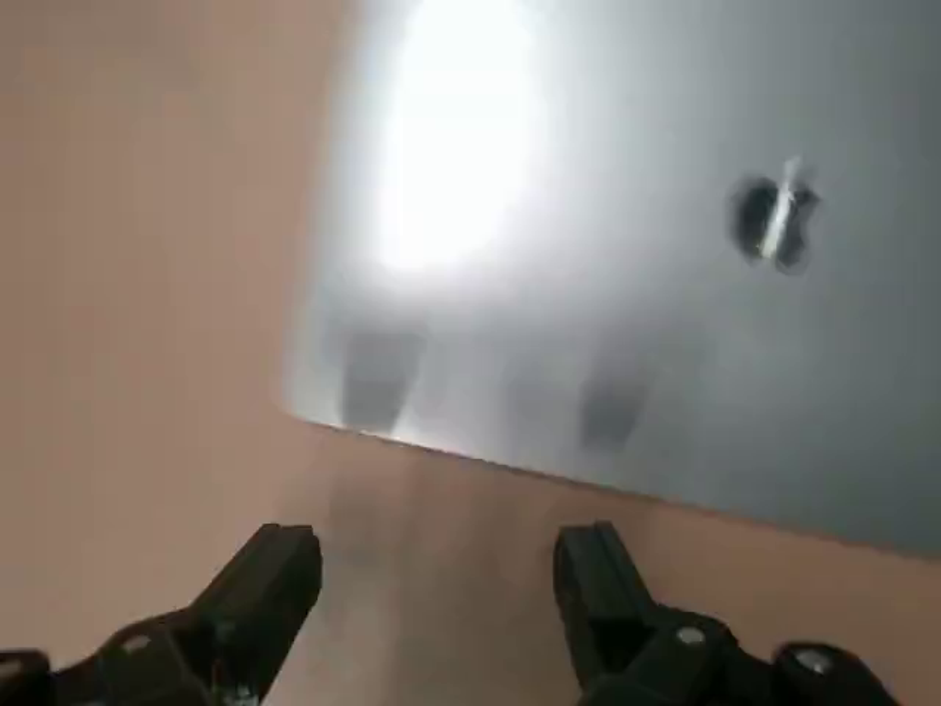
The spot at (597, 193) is 0 mm above the tabletop.
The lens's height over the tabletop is 215 mm.
